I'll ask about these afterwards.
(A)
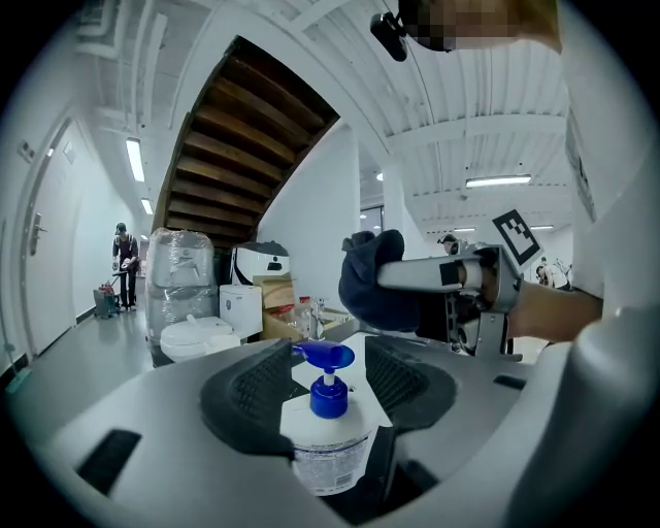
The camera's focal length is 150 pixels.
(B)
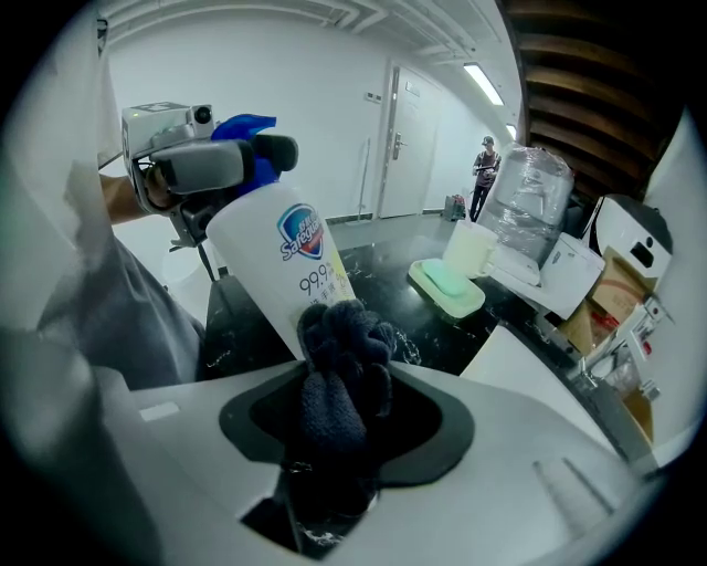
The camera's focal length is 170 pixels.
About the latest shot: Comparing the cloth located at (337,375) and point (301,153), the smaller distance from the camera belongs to the cloth located at (337,375).
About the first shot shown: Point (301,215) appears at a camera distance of 1.69 m.
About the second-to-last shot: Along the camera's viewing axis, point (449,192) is 2.71 m out.
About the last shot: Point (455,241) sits 0.28 m from the camera.
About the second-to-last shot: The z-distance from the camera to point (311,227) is 1.58 m.
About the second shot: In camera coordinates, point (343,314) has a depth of 0.10 m.
